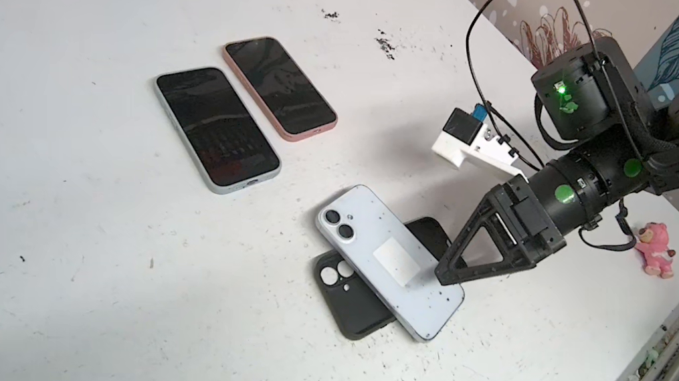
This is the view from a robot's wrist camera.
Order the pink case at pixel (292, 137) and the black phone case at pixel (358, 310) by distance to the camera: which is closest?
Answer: the black phone case
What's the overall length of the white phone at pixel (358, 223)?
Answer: 14.7 cm
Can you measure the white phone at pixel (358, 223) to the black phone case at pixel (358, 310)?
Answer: 7.9 cm
